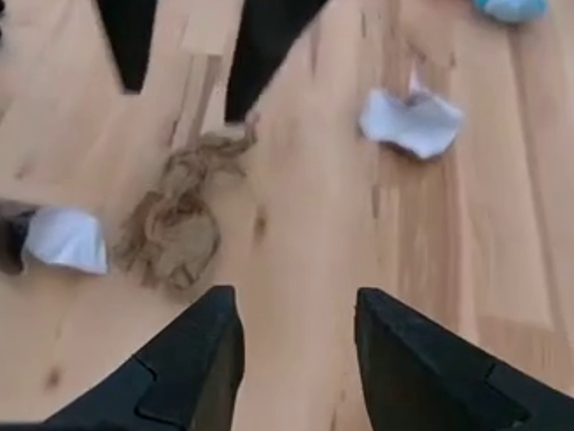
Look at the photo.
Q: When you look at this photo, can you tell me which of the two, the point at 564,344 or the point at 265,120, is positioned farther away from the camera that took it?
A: The point at 265,120
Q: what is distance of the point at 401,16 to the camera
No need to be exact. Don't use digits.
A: Forty-eight centimetres
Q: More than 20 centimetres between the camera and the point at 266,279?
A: Yes
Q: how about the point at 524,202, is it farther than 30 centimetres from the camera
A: Yes
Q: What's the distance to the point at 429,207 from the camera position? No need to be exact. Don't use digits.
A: Thirty-seven centimetres
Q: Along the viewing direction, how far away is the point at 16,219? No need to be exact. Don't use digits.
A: Thirty centimetres
